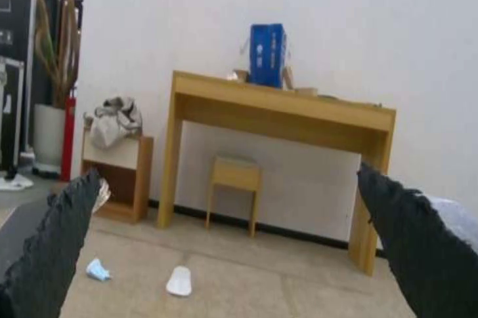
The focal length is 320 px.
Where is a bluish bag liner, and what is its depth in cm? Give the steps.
Position in the image: (268, 40)
Edges: (249, 55), (284, 55)
Span in pixels = 284 - 249 = 35 px
Real span ≈ 21.7 cm
Distance from the camera = focal length * real span / span in pixels = 320 * 21.7 / 35 = 198.4 cm
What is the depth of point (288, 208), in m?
2.430
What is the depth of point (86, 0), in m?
2.535
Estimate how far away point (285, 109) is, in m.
2.018
